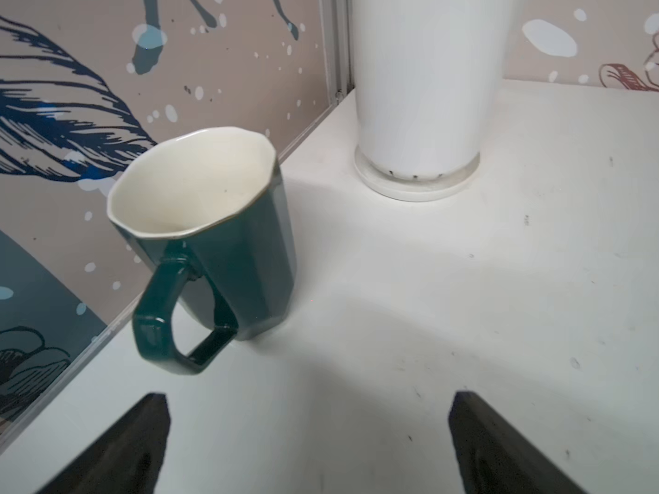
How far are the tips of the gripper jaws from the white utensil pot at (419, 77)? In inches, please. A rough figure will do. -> 8
